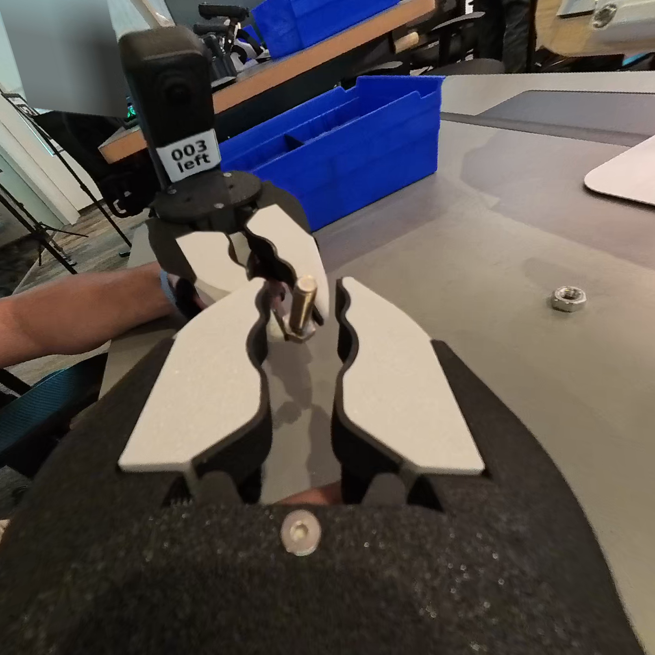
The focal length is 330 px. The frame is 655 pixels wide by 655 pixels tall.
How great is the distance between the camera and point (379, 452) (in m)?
0.07

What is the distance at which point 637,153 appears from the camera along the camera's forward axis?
31.8 cm

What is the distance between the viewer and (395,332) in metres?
0.10

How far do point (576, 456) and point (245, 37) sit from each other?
3.688ft

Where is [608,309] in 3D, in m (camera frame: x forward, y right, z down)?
(0.224, 0.178, -0.013)

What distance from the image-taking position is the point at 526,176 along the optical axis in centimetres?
35.2

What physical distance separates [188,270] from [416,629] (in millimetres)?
162

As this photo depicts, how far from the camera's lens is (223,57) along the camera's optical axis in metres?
0.69

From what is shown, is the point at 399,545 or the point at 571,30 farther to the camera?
the point at 571,30

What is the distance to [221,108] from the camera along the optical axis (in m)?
0.60

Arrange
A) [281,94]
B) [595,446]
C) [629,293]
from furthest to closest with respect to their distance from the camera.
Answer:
[281,94] → [629,293] → [595,446]

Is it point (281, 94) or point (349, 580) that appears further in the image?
point (281, 94)

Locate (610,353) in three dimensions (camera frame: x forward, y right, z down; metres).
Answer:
(0.205, 0.162, 0.014)

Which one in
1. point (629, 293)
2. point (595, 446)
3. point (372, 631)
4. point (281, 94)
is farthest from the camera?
point (281, 94)

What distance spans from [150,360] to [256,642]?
0.208 ft

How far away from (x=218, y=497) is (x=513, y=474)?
0.178 feet

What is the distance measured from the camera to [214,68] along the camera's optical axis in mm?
670

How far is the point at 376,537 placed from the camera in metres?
0.05

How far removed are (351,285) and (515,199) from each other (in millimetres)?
298

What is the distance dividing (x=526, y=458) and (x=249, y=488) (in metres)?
0.18

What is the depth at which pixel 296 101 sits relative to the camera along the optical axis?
27.02 inches

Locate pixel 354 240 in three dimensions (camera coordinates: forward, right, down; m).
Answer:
(0.368, 0.028, -0.100)
